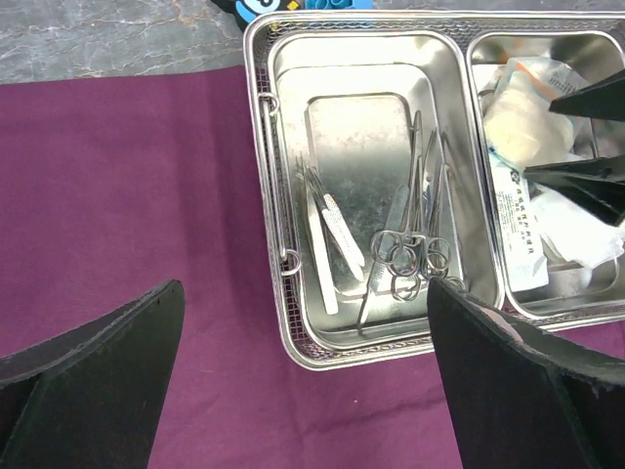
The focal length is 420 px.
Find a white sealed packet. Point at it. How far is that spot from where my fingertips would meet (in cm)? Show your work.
Where the fingertips would meet: pixel (303, 288), depth ≈ 14.9 cm
White sealed packet: pixel (519, 230), depth ≈ 36.8 cm
Ahead = object depth − fingertip depth = 36.8 − 14.9 = 21.9 cm
Right of the fingertips ≈ 18.5 cm
Down from the fingertips ≈ -2.4 cm
Distance = √(ahead² + right² + down²) = √(21.9² + 18.5² + (-2.4)²) = 28.8 cm
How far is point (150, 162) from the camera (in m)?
0.335
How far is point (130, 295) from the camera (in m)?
0.322
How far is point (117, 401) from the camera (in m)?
0.096
